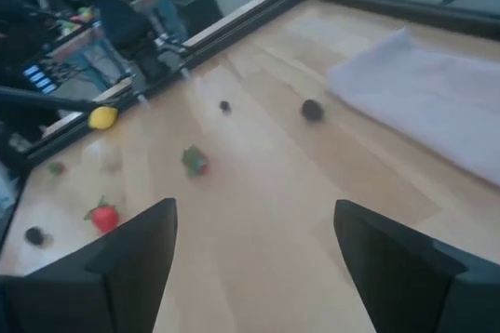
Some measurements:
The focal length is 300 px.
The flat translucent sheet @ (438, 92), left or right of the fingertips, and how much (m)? Roughly 0.203 m to the right.
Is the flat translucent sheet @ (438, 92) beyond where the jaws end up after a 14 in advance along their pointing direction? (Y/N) N
